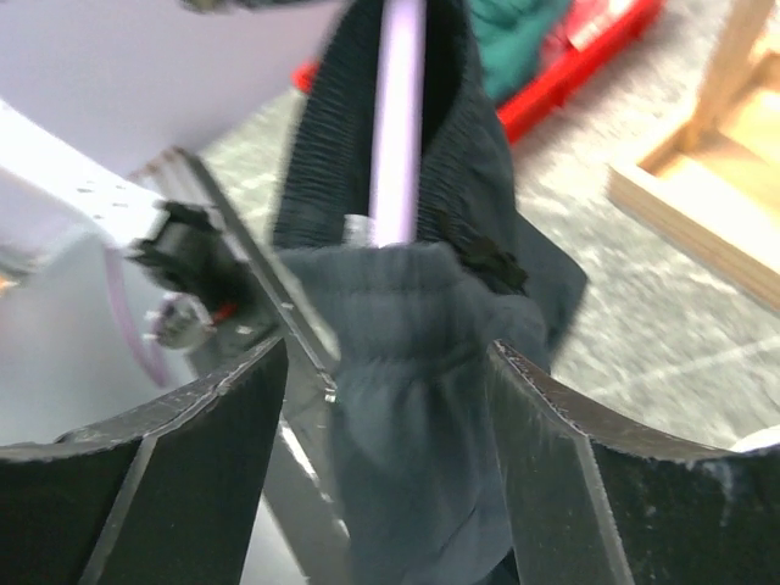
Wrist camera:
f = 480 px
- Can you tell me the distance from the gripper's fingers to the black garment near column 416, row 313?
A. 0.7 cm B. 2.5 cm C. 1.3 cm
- B
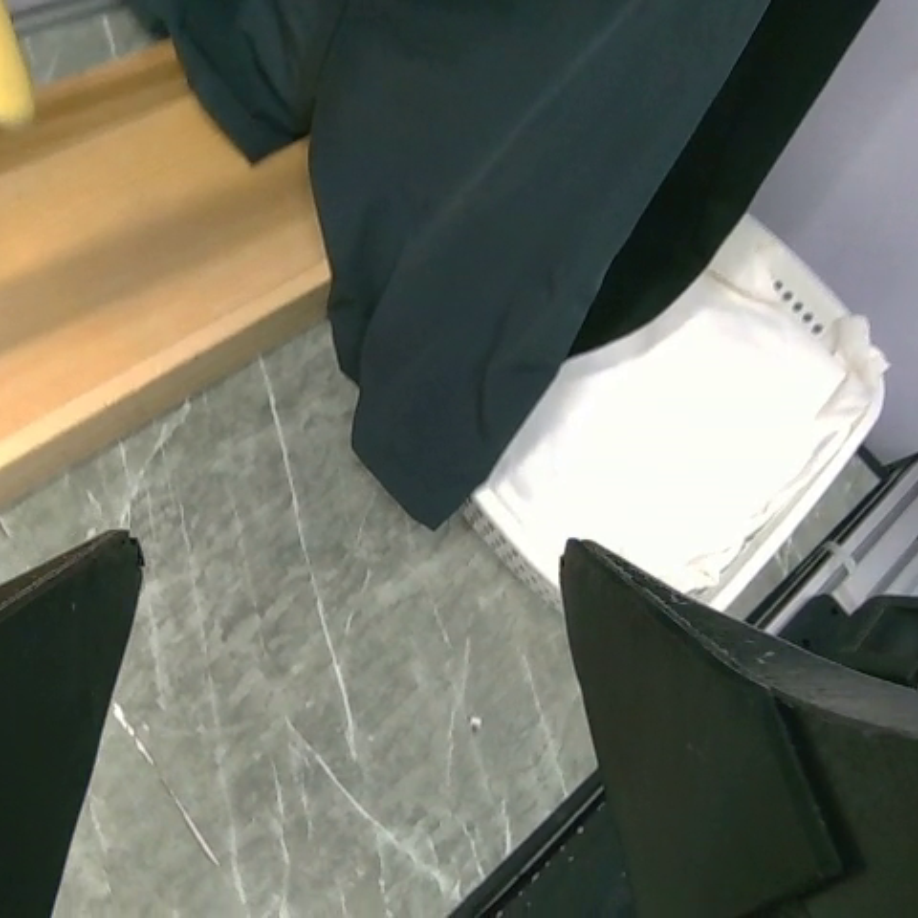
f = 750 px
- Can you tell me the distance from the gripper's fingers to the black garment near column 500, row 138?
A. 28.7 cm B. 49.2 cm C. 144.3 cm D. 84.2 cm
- A
